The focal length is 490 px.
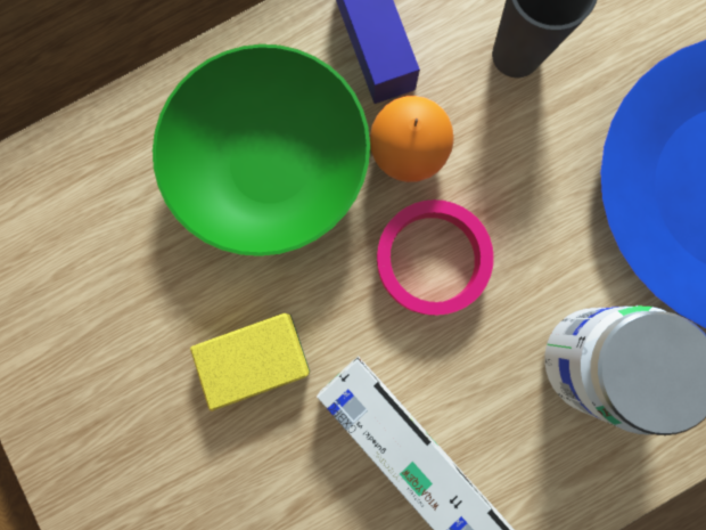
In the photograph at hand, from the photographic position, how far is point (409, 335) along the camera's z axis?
42.8cm

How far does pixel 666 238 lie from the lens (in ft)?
1.393

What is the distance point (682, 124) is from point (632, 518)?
13.55 inches

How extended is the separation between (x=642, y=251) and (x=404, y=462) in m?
0.266

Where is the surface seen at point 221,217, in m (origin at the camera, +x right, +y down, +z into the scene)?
(-0.115, -0.042, 0.428)

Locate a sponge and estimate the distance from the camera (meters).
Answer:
[249,361], 0.403 meters

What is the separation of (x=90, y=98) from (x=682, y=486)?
24.67 inches

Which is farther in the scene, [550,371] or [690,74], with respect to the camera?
[690,74]

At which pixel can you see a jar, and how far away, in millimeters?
[634,368], 326 millimeters

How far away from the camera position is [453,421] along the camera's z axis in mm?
419

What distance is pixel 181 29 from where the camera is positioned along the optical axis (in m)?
0.661

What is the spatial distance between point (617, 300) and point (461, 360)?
0.481ft

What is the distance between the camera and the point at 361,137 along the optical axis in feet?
1.340

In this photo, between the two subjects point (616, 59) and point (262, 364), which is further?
point (616, 59)

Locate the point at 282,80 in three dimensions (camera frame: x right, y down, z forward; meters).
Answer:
(-0.062, -0.164, 0.434)

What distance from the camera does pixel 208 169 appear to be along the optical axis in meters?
0.440

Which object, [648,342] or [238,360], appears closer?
[648,342]

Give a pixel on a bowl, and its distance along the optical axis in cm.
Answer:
(261, 149), 44.6 cm

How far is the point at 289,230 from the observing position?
0.423 meters

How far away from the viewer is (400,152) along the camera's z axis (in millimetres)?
386
